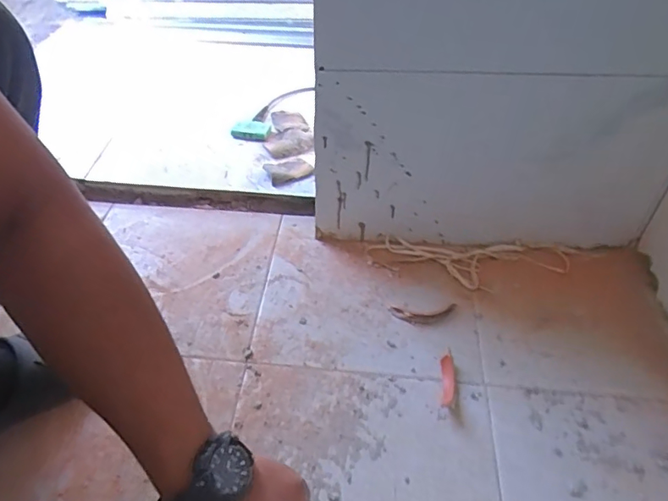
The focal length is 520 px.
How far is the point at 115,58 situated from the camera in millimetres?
1727

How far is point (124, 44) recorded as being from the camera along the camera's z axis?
1.69m

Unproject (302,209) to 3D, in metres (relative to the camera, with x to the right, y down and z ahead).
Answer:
(-0.055, -0.072, 0.902)

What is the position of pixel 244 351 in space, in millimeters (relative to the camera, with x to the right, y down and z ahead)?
(-120, 135, 686)

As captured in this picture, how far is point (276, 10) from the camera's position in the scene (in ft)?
5.12

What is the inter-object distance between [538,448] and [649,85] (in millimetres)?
462

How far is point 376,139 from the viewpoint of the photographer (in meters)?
0.72

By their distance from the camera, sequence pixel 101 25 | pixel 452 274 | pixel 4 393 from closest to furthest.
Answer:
pixel 4 393 < pixel 452 274 < pixel 101 25

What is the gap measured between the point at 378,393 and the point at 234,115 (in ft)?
4.32

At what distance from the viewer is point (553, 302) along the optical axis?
2.491 feet

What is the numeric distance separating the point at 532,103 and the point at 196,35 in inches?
48.83

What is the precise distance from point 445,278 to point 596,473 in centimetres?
31.7

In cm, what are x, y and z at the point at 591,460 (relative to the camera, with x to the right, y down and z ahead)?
(28.9, 23.7, 59.6)

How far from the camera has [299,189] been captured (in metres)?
0.92

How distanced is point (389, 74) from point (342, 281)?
0.30 meters

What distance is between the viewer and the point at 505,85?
0.66m

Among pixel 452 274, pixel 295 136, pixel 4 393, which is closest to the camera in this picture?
pixel 4 393

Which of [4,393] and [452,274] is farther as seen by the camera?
[452,274]

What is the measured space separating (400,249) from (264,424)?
14.11 inches

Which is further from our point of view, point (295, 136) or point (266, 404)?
point (295, 136)

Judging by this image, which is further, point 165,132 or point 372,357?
point 165,132

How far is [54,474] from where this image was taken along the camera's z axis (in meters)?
0.56

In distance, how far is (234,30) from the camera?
1578mm
